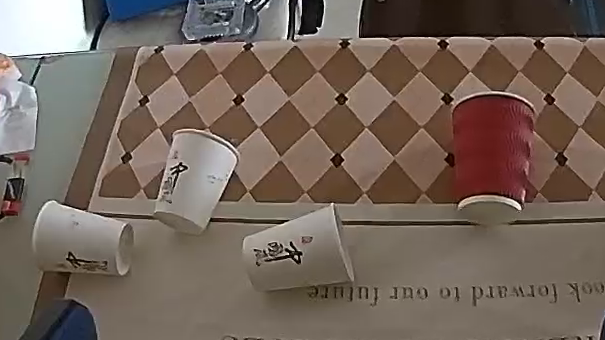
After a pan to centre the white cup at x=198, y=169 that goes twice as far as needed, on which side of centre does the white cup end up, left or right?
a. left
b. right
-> b
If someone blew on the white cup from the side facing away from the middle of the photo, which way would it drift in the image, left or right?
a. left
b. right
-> b
